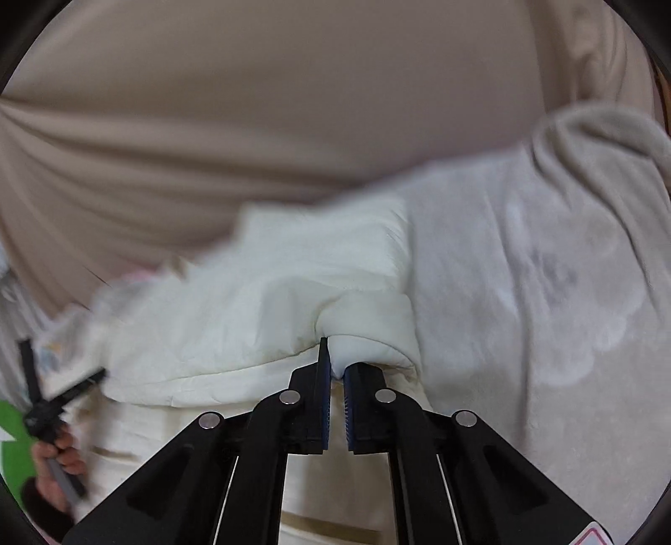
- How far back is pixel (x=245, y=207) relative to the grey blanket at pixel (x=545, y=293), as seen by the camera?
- approximately 22.4 centimetres
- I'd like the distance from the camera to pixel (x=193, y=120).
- approximately 24.1 centimetres
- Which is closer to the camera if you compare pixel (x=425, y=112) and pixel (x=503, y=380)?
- pixel (x=503, y=380)
